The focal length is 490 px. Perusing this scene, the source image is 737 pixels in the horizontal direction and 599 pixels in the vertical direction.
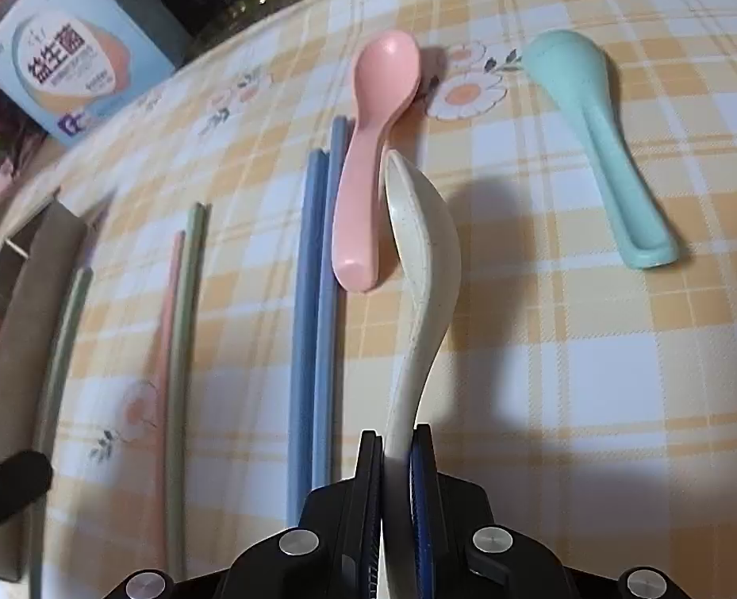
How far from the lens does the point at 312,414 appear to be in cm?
16.0

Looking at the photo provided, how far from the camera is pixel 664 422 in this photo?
4.29 inches

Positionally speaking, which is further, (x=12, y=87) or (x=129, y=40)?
(x=12, y=87)

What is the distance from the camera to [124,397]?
21.4cm

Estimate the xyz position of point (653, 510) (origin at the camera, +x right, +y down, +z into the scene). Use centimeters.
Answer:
(7.1, 5.2, 9.9)

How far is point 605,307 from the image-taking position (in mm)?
133

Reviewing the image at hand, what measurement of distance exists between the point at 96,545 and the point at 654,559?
0.712 feet

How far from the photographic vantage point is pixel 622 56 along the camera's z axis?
18.4cm

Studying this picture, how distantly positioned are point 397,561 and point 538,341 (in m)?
0.076

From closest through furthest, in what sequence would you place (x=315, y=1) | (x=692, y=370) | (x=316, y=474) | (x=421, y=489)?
(x=421, y=489) → (x=692, y=370) → (x=316, y=474) → (x=315, y=1)

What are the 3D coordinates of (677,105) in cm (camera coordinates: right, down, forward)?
(12.2, -8.0, 15.8)

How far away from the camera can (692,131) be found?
0.488ft

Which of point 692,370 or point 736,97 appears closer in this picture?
point 692,370

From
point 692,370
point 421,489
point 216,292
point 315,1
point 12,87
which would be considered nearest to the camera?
point 421,489

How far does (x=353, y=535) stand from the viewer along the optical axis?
0.079m

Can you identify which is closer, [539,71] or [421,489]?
[421,489]

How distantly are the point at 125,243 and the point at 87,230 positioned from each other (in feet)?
0.283

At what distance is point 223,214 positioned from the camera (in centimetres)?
25.0

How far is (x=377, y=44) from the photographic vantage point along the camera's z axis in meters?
0.232

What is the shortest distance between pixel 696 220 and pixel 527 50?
114mm

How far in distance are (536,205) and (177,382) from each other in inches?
6.29

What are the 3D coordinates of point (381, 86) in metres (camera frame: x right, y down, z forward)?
(0.006, -0.104, 0.224)

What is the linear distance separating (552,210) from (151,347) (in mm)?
189
